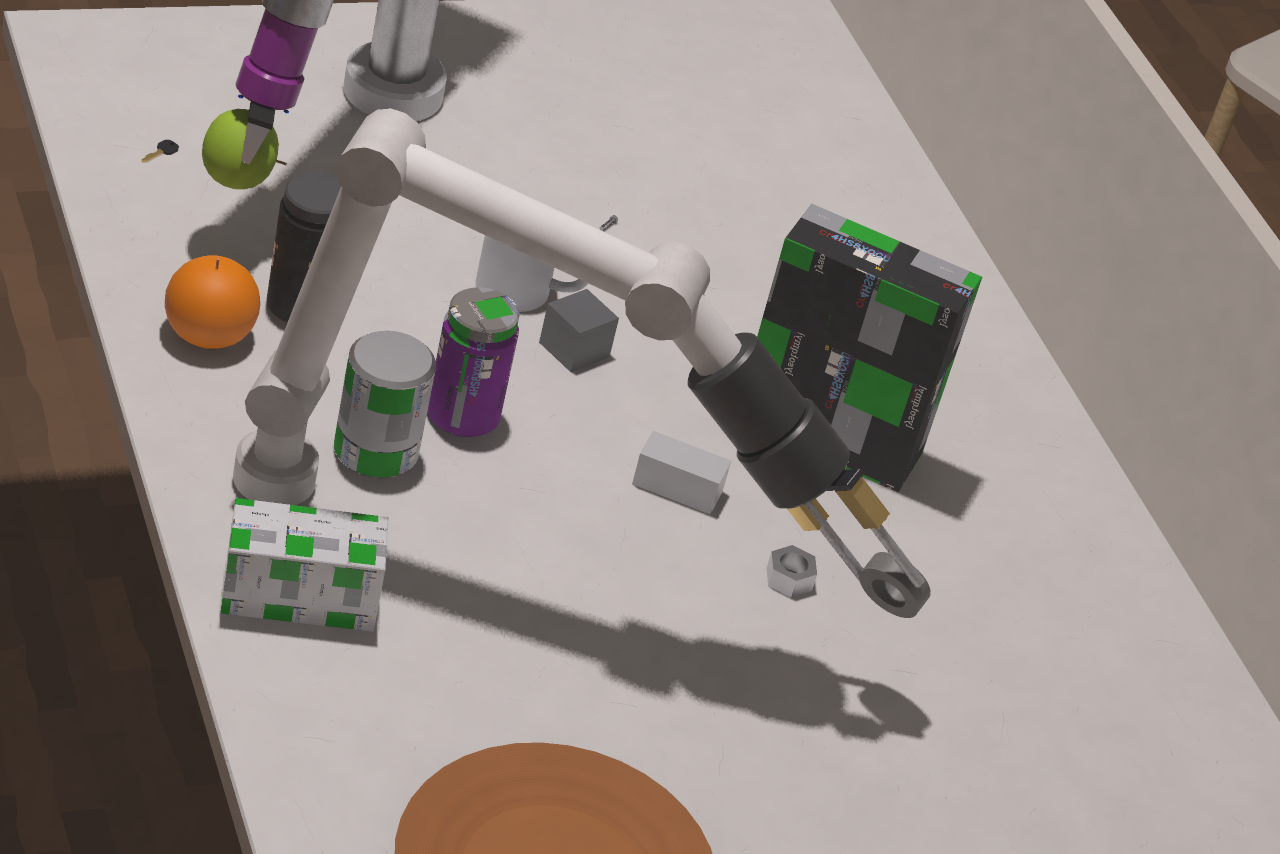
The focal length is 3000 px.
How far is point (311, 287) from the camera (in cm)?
237.7
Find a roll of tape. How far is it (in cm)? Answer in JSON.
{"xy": [892, 587], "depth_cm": 243.7}
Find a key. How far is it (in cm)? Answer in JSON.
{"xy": [162, 149], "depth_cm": 285.0}
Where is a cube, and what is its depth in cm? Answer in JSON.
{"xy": [578, 330], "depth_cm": 269.6}
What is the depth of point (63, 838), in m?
3.155
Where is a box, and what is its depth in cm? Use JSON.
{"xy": [867, 335], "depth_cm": 260.3}
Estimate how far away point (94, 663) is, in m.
3.349
